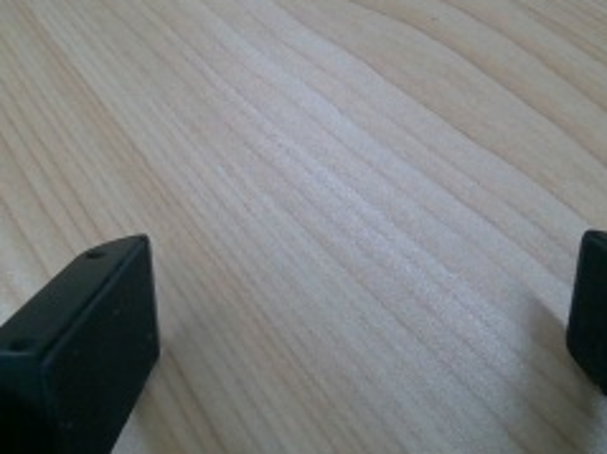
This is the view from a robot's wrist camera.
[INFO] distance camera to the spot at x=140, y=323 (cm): 8.2
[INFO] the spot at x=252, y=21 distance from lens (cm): 14.5
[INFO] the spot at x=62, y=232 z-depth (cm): 11.5
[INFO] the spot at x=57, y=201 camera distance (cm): 11.9
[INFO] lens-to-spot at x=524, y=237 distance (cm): 11.2
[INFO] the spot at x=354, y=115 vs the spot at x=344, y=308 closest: spot at x=344, y=308
